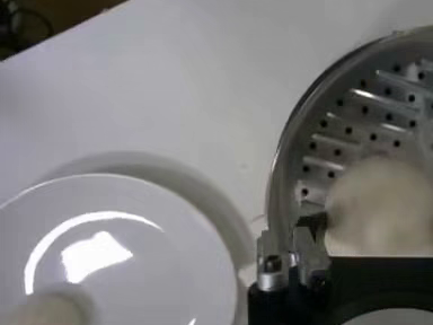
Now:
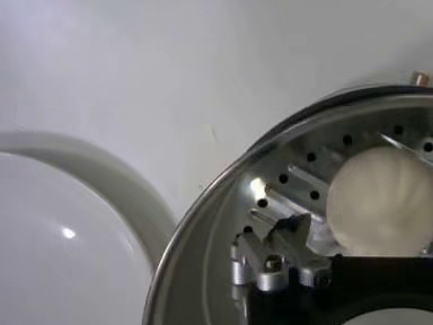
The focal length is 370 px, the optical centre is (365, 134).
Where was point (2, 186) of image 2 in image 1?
[86, 204]
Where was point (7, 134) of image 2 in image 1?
[77, 162]
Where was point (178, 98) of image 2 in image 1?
[209, 98]
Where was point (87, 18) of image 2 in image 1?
[119, 50]
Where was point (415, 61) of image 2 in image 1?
[390, 23]
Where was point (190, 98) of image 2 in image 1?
[218, 96]
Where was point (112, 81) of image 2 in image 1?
[151, 97]
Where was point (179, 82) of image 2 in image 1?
[207, 85]
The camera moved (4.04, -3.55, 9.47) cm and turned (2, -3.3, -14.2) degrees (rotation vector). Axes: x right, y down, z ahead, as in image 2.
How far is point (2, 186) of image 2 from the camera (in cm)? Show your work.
Match in image 1: (86, 204)
Lens distortion: small
Corrected for the turn = (86, 204) rotated by (-2, 3.3, 14.2) degrees = (107, 149)
Disparity in x = 107 − 2 = 105 px
Pixels from centre = 107 − 365 = -258 px
Depth = (focal length × move right − pixels from centre × move ahead) ÷ disparity = (370 × 4.04 − (-258) × 9.47) ÷ 105 = (1494.8 − (-2443.26)) ÷ 105 = 3938.06 ÷ 105 = 37.5 cm
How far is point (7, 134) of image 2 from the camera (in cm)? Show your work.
Match in image 1: (77, 162)
Lens distortion: small
Corrected for the turn = (77, 162) rotated by (-2, 3.3, 14.2) degrees = (110, 107)
Disparity in x = 110 − 7 = 103 px
Pixels from centre = 110 − 365 = -255 px
Depth = (focal length × move right − pixels from centre × move ahead) ÷ disparity = (370 × 4.04 − (-255) × 9.47) ÷ 103 = (1494.8 − (-2414.85)) ÷ 103 = 3909.65 ÷ 103 = 38.0 cm
